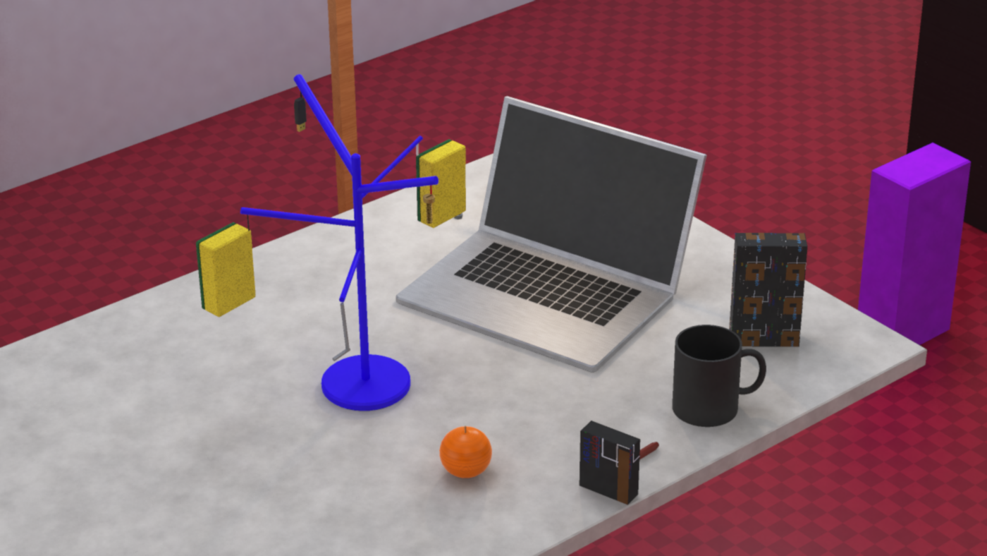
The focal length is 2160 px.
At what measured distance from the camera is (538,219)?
3.32 m

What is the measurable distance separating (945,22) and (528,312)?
217.2cm

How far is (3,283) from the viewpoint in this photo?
16.282 feet

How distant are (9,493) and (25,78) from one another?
2.56m

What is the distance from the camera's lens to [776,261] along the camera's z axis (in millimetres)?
3039

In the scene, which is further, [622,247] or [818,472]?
[818,472]

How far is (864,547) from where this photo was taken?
413.9 cm

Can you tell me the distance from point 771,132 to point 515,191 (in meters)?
2.34

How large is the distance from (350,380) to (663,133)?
266.2cm

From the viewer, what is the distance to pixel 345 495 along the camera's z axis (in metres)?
2.83

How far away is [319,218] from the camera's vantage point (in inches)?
113.28

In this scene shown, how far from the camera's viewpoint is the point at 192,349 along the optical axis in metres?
3.12

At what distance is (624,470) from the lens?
9.121 ft

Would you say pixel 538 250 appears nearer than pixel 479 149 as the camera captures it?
Yes

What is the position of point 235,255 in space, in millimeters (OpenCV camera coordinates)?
(-343, -29, 2863)

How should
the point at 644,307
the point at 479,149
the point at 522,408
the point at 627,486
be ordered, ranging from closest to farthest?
the point at 627,486, the point at 522,408, the point at 644,307, the point at 479,149

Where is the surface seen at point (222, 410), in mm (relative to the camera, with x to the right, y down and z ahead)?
(-376, 183, 2992)
